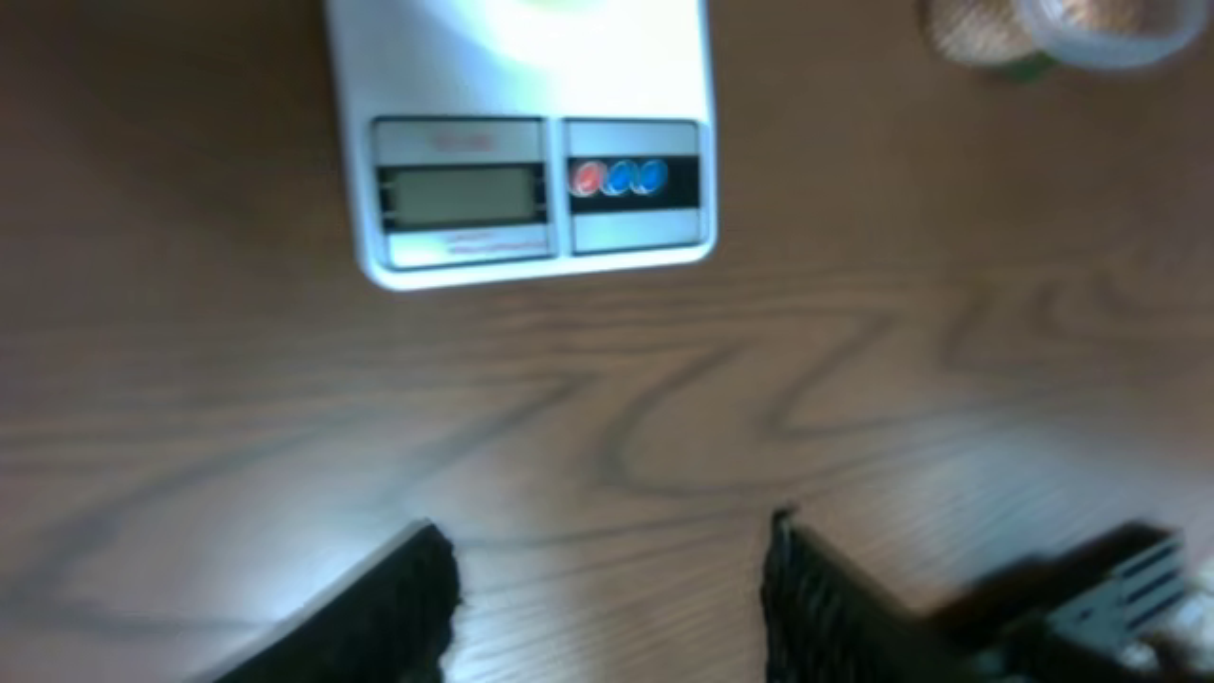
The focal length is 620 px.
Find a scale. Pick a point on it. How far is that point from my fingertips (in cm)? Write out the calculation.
Where the fingertips would meet: pixel (606, 561), depth ≈ 9.5 cm
Scale: pixel (528, 139), depth ≈ 24.0 cm
Ahead = object depth - fingertip depth = 24.0 - 9.5 = 14.5 cm
Right of the fingertips ≈ -3.2 cm
Down from the fingertips ≈ -11.3 cm
Total distance = √(ahead² + right² + down²) = √(14.5² + (-3.2)² + (-11.3)²) = 18.7 cm
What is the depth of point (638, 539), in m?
0.294
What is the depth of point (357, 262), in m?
0.236
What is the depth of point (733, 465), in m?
0.315
